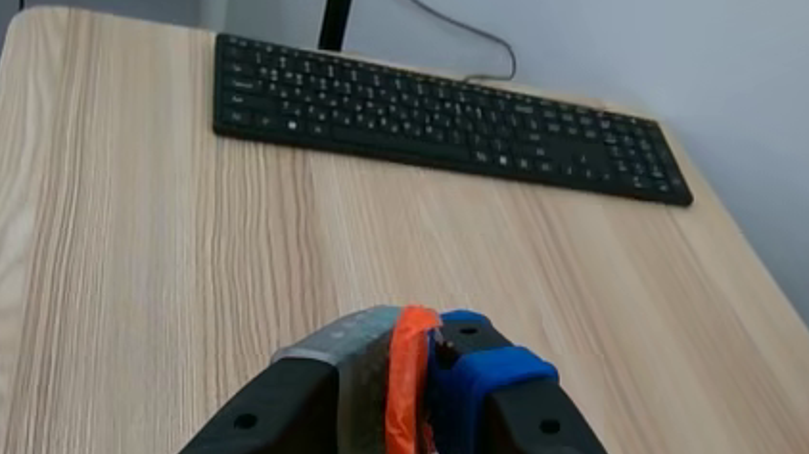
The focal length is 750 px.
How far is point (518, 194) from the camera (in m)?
0.608
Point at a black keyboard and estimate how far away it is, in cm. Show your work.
Position in the image: (443, 113)
Edge pixels: (212, 84), (671, 154)
Apparent size = √((671 - 212)² + (154 - 84)²) = 464 px
Physical size ≈ 40.9 cm
Depth = focal length · physical size / apparent size = 750 · 40.9 / 464 = 66.1 cm
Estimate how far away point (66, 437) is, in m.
0.347
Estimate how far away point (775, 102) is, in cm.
72.3
